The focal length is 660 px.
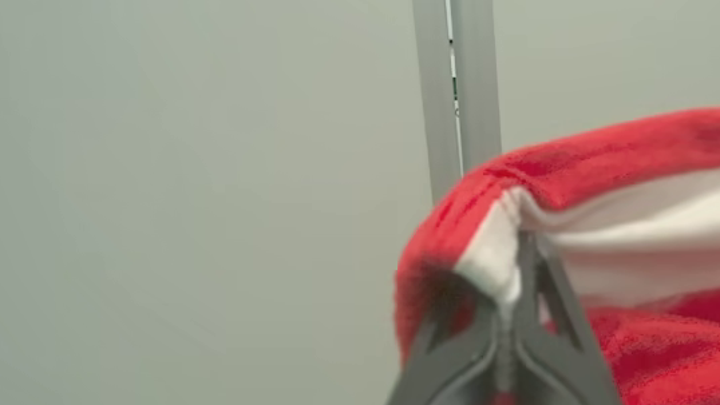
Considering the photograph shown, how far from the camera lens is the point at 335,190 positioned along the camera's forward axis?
483 millimetres

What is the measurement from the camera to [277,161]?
0.470 meters

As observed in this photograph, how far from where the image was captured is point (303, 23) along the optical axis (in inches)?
17.92

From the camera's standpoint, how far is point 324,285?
1.633 ft

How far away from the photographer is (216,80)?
456 millimetres

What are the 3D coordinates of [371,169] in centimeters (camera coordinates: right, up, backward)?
(1.0, 2.4, -48.5)

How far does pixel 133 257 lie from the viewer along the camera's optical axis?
47.1 centimetres

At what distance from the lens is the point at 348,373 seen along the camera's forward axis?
51.6cm

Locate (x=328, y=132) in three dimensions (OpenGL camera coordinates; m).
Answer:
(-0.020, 0.049, -0.472)

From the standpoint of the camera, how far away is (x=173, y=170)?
1.516 ft

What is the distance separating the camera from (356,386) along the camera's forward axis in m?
0.519
